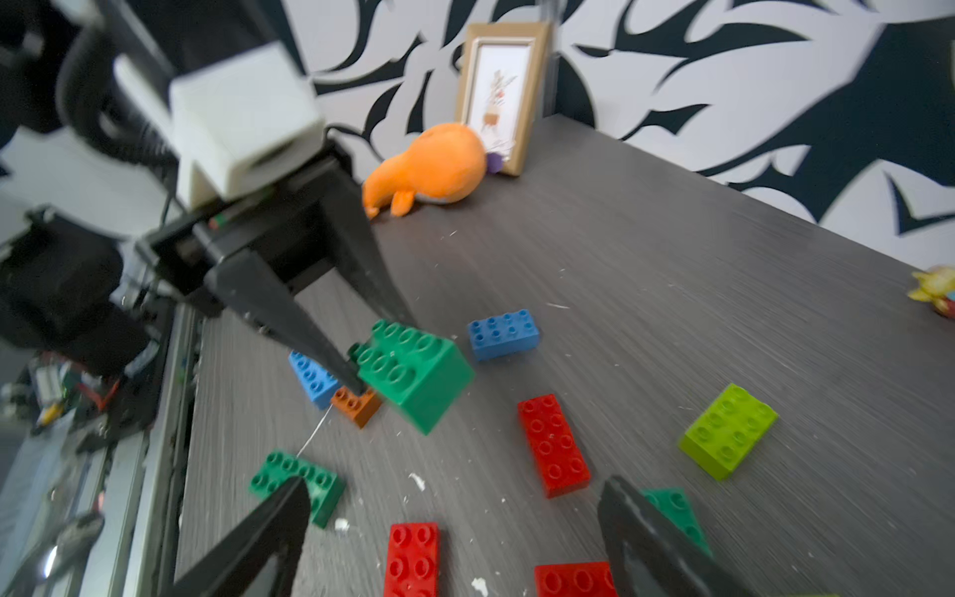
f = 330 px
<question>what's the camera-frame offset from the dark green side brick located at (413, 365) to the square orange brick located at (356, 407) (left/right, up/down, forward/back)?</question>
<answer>left 2.7 inches; down 2.3 inches; forward 5.8 inches</answer>
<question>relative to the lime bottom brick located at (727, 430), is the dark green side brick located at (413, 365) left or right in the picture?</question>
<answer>left</answer>
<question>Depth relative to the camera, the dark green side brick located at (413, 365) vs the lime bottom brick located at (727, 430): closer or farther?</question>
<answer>closer</answer>
